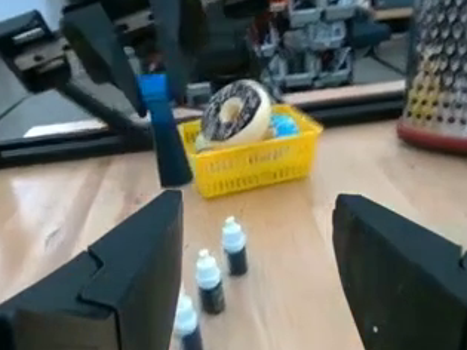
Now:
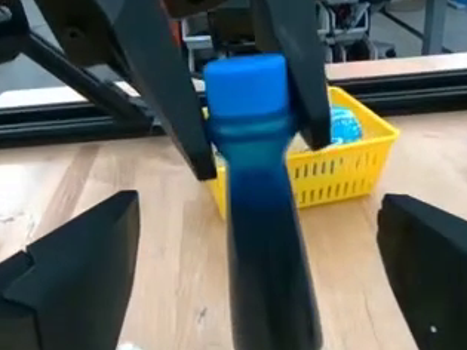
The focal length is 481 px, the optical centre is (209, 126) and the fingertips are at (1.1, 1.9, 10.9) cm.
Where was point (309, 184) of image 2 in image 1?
[260, 168]
